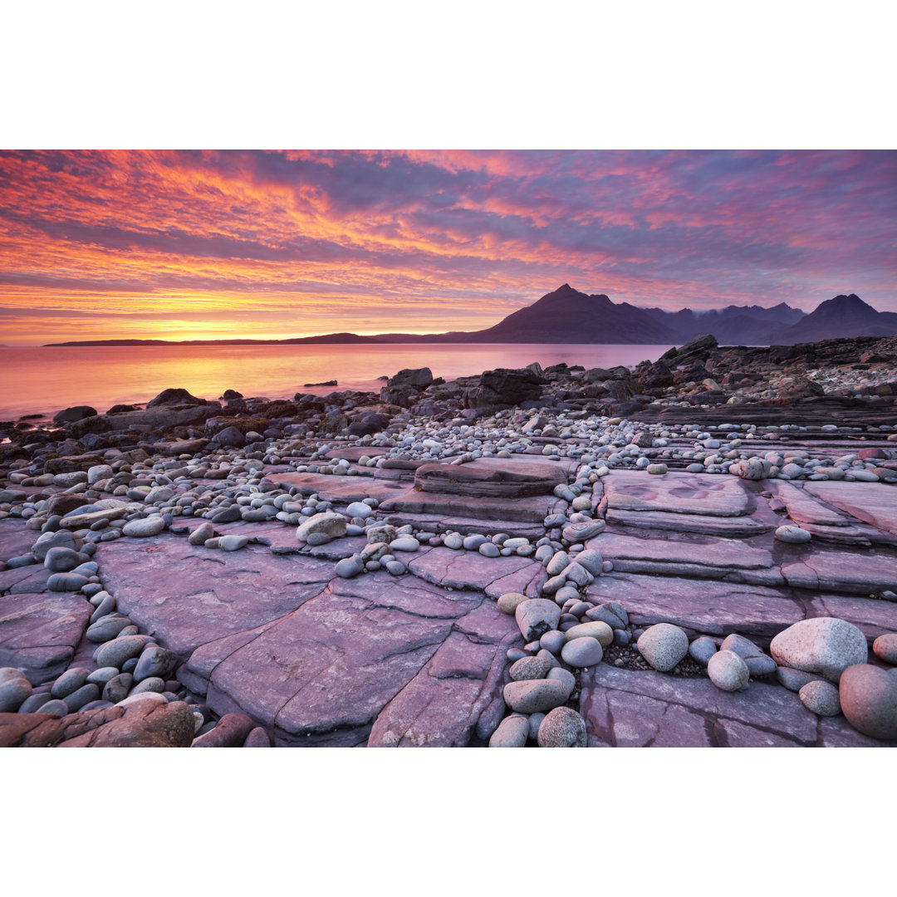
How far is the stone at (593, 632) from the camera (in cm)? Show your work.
Edges: (565, 632), (613, 640)
Physical span ≈ 19.3 cm
Span in pixels = √((613 − 565)² + (640 − 632)²) = 49 px
Focal length ≈ 430 px
Depth = focal length × physical span ÷ span in pixels = 430 × 19.3 ÷ 49 = 169.4 cm
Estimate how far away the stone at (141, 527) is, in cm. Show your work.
Edges: (123, 534), (164, 521)
Physical span ≈ 29.9 cm
Span in pixels = √((164 − 123)² + (534 − 521)²) = 43 px
Depth = focal length × physical span ÷ span in pixels = 430 × 29.9 ÷ 43 = 299.0 cm
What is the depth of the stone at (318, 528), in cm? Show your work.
Edges: (296, 537), (345, 518)
Physical span ≈ 34.0 cm
Span in pixels = √((345 − 296)² + (537 − 518)²) = 53 px
Depth = focal length × physical span ÷ span in pixels = 430 × 34.0 ÷ 53 = 275.8 cm
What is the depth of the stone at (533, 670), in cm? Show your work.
Edges: (509, 669), (551, 666)
Physical span ≈ 15.7 cm
Span in pixels = √((551 − 509)² + (669 − 666)²) = 42 px
Depth = focal length × physical span ÷ span in pixels = 430 × 15.7 ÷ 42 = 160.7 cm
